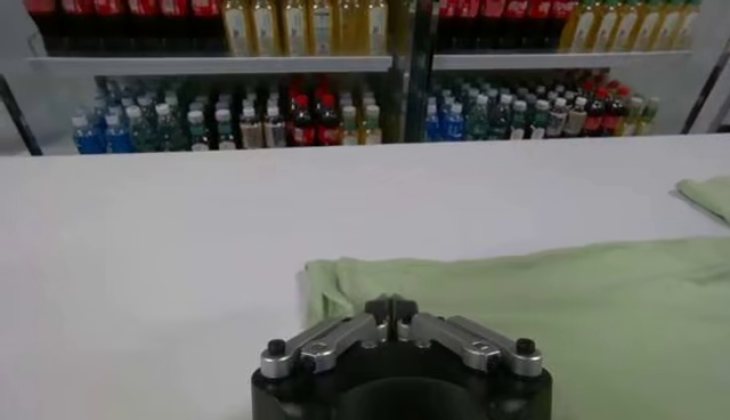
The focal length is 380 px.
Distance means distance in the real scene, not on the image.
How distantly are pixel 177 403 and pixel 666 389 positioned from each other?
0.25 meters

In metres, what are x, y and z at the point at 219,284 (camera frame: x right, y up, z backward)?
(-0.093, -0.044, -0.240)

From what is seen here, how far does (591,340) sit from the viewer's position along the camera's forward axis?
0.22 m

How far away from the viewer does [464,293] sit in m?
0.25

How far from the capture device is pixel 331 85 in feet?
3.98

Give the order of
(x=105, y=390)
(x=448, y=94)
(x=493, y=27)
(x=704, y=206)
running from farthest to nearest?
(x=448, y=94)
(x=493, y=27)
(x=704, y=206)
(x=105, y=390)

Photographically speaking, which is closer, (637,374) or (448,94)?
(637,374)

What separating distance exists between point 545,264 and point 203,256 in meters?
0.24

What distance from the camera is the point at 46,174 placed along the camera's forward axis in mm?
332

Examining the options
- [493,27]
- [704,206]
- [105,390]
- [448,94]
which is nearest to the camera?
[105,390]

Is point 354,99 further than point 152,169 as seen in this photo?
Yes

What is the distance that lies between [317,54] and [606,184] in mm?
840

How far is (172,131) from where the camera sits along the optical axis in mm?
1044

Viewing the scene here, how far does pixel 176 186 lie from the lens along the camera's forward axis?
0.33 metres

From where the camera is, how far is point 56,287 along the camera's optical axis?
0.23 meters

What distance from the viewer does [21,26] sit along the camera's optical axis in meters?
0.88

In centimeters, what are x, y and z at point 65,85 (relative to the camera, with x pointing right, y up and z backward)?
(-79.8, 34.8, -99.2)

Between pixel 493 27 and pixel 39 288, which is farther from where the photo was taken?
pixel 493 27

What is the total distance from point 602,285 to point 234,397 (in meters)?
0.24

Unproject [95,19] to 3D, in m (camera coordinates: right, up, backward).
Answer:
(-0.638, 0.463, -0.881)

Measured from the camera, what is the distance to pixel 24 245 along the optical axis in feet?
0.85

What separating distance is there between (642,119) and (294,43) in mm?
1186

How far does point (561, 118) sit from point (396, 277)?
120.1 cm
